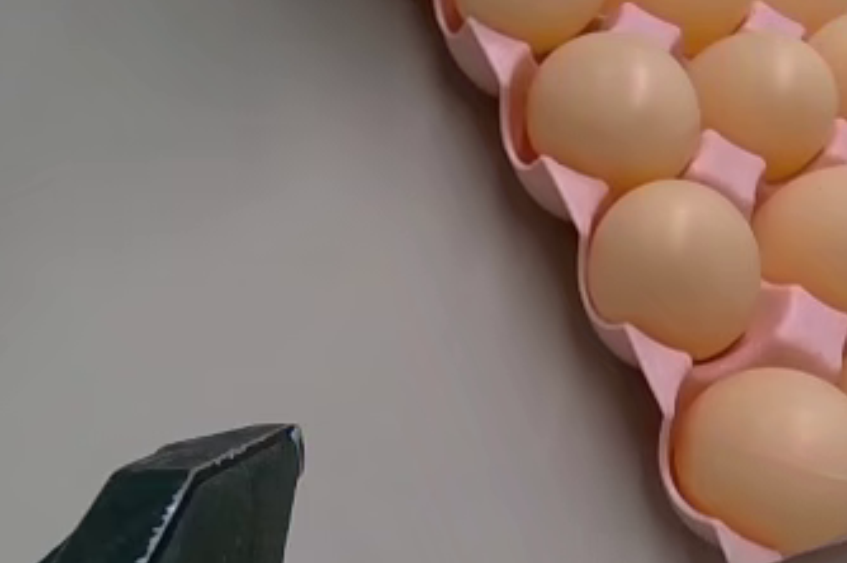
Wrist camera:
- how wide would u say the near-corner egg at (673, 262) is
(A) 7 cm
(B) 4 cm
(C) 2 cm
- (B)
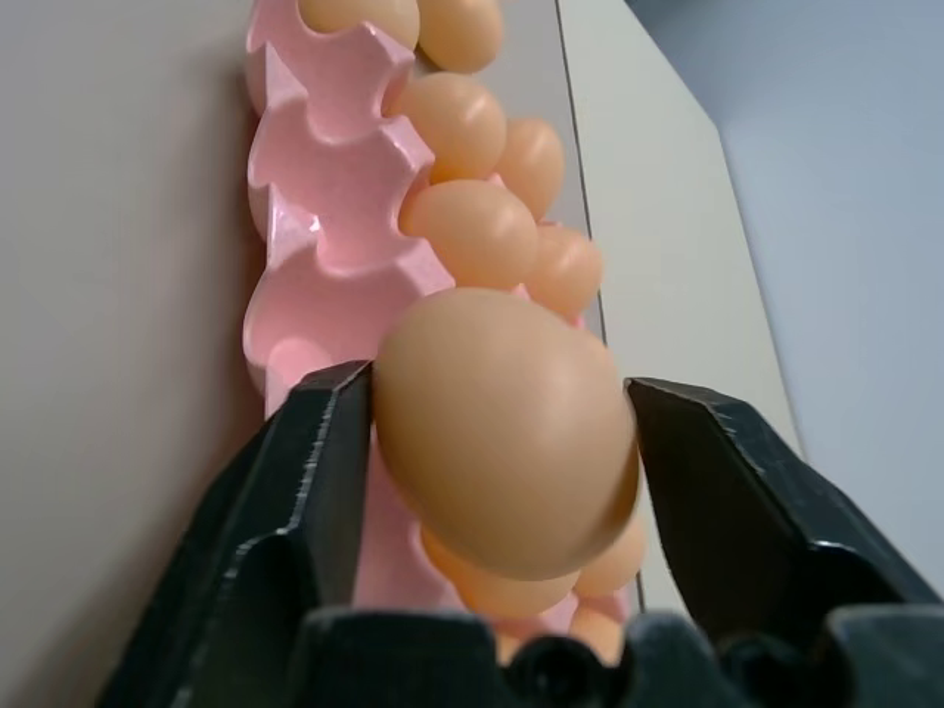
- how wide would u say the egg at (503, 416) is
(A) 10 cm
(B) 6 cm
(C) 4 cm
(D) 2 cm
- (C)
